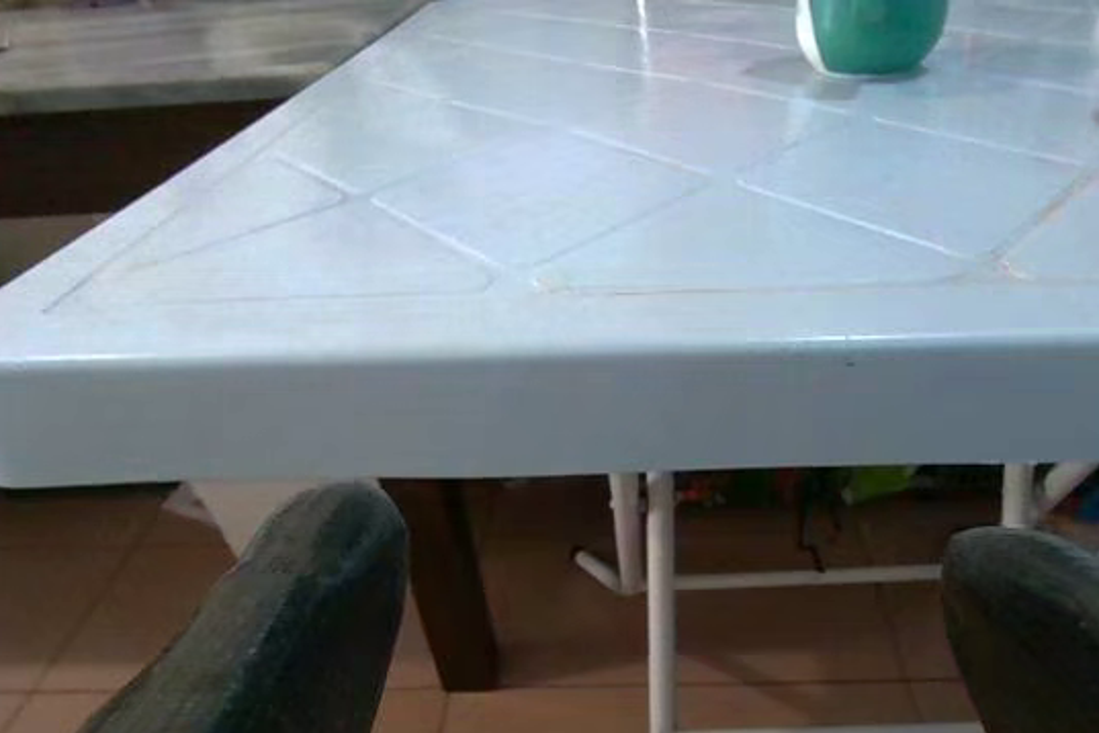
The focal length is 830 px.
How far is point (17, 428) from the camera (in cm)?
23.1
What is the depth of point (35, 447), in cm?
23.4
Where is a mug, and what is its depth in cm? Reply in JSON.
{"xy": [870, 31], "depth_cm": 41.1}
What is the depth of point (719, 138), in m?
0.355
